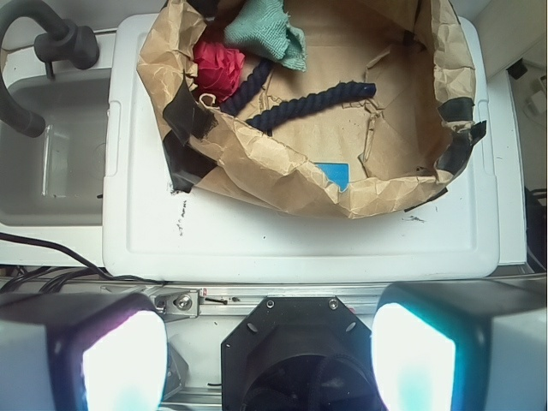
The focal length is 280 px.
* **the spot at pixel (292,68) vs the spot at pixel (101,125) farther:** the spot at pixel (101,125)
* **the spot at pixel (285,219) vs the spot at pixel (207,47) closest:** the spot at pixel (207,47)
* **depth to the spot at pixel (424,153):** 10.9 inches
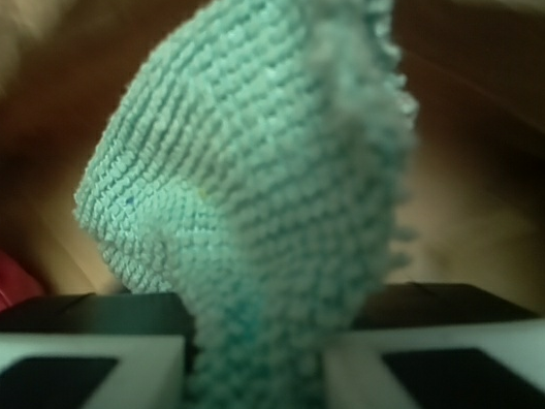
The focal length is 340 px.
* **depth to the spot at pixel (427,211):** 5.5 inches
